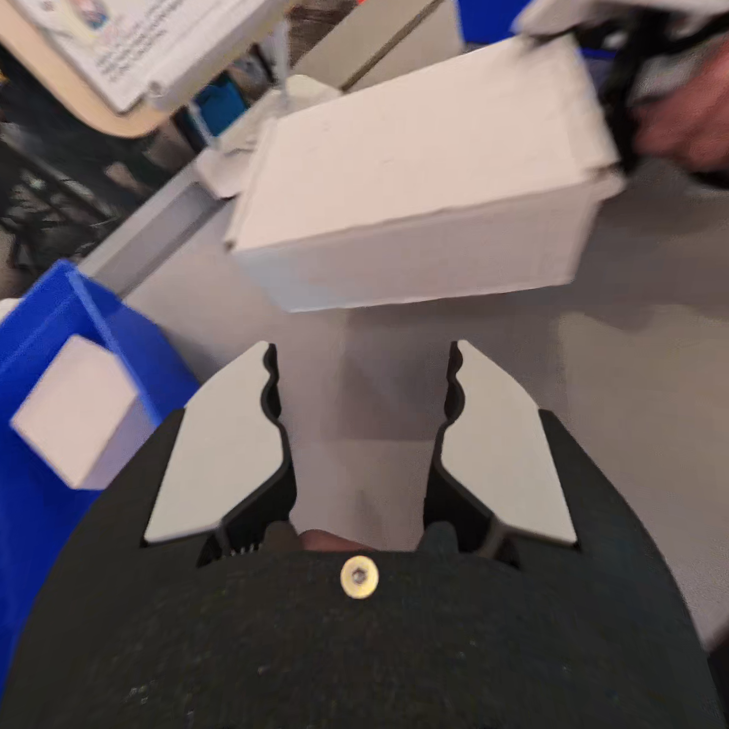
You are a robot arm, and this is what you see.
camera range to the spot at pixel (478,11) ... 34 cm
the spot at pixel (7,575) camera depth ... 24 cm
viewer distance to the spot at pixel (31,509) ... 28 cm
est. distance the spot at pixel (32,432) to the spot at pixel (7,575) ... 12 cm
